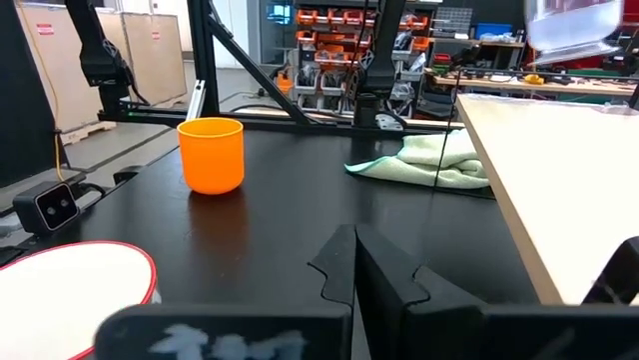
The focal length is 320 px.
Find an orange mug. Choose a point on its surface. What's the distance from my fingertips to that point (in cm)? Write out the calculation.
Where the fingertips would meet: pixel (353, 236), depth ≈ 10.9 cm
Orange mug: pixel (213, 153), depth ≈ 41.7 cm
Forward = object depth - fingertip depth = 41.7 - 10.9 = 30.8 cm
Right of the fingertips ≈ -15.2 cm
Down from the fingertips ≈ -5.5 cm
Total distance = sqrt(forward^2 + right^2 + down^2) = sqrt(30.8^2 + (-15.2)^2 + (-5.5)^2) = 34.8 cm
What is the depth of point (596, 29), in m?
0.285
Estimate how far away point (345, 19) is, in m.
2.223
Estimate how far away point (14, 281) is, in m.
0.155
